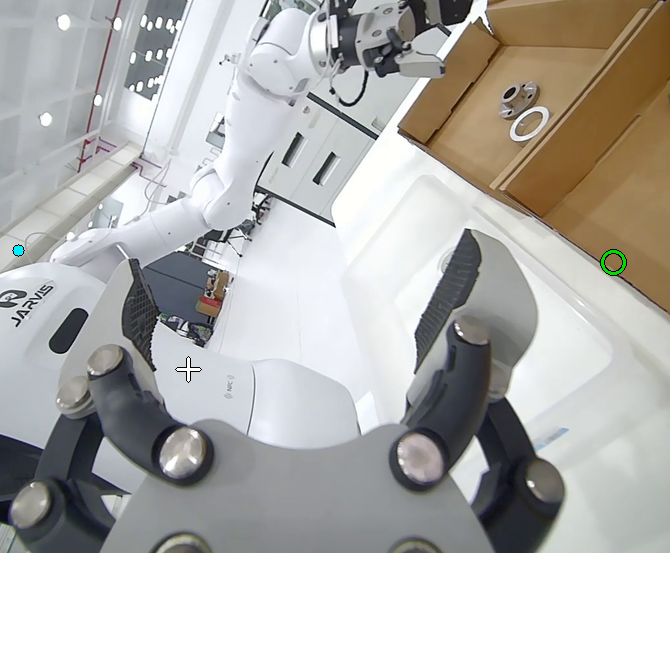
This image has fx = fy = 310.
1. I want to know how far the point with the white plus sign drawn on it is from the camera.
~0.45 metres
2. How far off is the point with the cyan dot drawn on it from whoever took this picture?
~4.52 metres
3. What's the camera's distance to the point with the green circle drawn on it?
~0.28 metres
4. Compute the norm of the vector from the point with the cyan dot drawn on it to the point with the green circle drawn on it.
~6.94 metres
